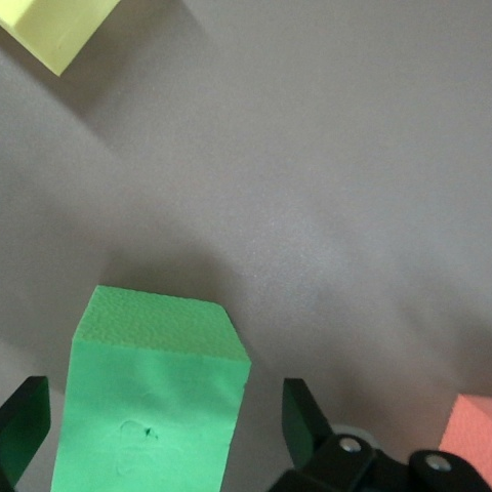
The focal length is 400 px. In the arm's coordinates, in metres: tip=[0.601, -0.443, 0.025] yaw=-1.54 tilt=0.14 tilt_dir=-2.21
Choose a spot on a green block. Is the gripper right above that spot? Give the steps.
Green block: at (152, 405)
Spot straight below the gripper: (165, 400)
Gap right in the picture ≈ -0.006 m
Gap up in the picture ≈ 0.016 m
Picture right, in the arm's axes = (cos(yaw), sin(yaw)) = (cos(-1.54), sin(-1.54)) = (0.031, -1.000)
Picture up, in the arm's axes = (-sin(yaw), cos(yaw)) = (1.000, 0.031)
Move = gap right × picture right + gap up × picture up = -0.006 × (0.031, -1.000) + 0.016 × (1.000, 0.031) = (0.016, 0.006) m
Goal = tip + move = (0.601, -0.443) + (0.016, 0.006) = (0.617, -0.437) m
Length of the move = √(0.016² + 0.006²) = 0.017 m
Lined up (within 0.02 m)? 0.017 < 0.02, so yes
